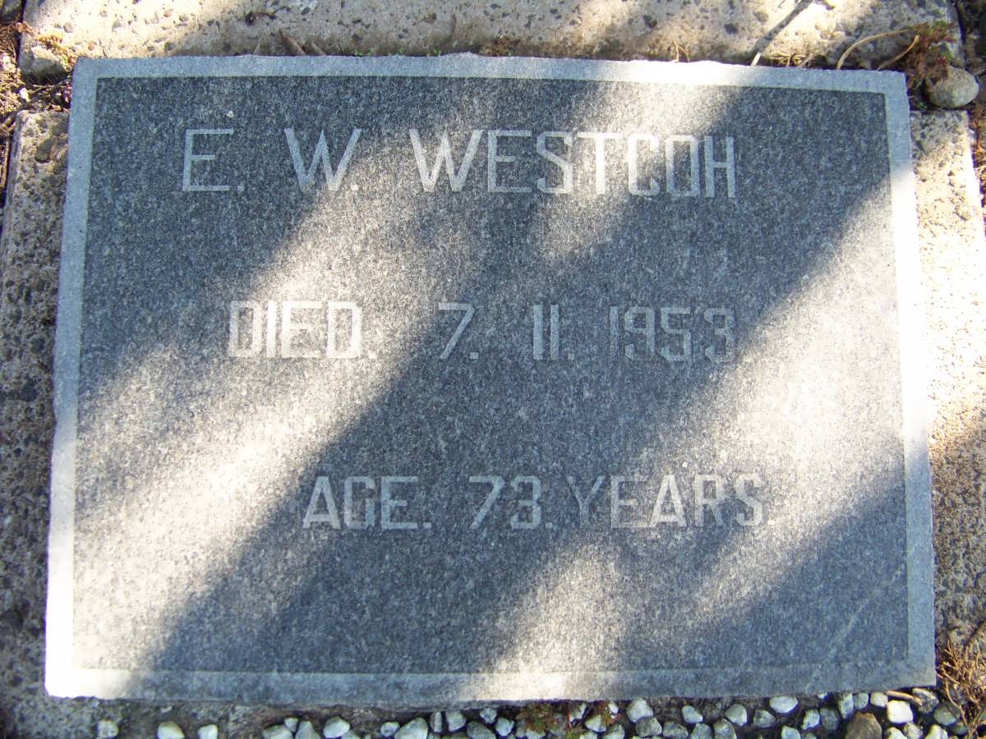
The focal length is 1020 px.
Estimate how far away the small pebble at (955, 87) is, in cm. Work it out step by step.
Edges: (926, 88), (979, 88)
Real span ≈ 4.1 cm
Apparent span = 979 - 926 = 53 px
Distance = focal length × real span / apparent span = 1020 × 4.1 / 53 = 78.9 cm
